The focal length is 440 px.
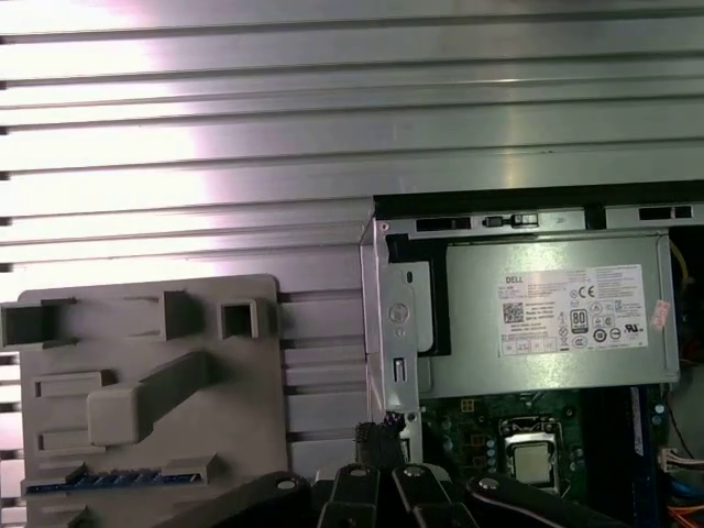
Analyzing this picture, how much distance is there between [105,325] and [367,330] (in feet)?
0.723

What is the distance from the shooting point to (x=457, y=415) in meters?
0.359

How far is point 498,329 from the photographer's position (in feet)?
0.723

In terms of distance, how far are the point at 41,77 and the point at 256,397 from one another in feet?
1.105

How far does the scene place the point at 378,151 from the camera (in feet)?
1.247

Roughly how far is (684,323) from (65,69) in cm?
57.1

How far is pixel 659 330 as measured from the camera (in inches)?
8.76

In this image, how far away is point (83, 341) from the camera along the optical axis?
36.3 centimetres

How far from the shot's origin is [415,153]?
1.250 feet

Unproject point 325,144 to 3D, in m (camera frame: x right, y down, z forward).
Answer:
(-0.022, -0.109, 0.379)

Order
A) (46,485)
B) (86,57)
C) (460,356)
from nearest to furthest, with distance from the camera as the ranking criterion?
(460,356), (46,485), (86,57)

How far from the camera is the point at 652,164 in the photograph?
1.266 feet

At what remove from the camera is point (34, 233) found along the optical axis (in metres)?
0.373

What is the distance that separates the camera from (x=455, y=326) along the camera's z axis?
0.219 metres

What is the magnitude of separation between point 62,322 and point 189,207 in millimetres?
144

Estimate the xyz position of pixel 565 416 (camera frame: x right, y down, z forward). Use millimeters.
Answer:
(180, 122, 362)

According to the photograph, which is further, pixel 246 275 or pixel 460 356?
pixel 246 275

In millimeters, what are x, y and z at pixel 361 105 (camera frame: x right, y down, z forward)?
(9, -144, 381)

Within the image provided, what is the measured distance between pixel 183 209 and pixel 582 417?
0.382 metres

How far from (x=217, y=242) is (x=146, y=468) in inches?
7.77

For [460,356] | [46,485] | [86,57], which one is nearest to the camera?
[460,356]

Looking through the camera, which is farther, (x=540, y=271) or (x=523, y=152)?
(x=523, y=152)

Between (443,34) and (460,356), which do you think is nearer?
(460,356)
